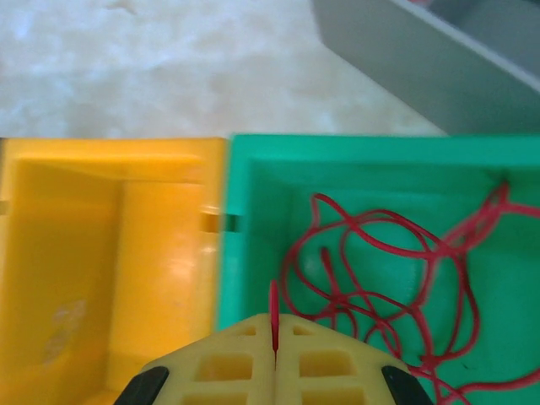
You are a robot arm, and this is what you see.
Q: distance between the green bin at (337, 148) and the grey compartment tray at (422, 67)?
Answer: 6.1 centimeters
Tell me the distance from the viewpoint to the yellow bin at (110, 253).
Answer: 22.1 centimeters
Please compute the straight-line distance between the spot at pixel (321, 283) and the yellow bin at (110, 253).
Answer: 14.1 centimeters
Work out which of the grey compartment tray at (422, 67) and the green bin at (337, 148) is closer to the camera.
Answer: the green bin
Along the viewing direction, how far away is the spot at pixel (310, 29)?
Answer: 20.7 centimeters
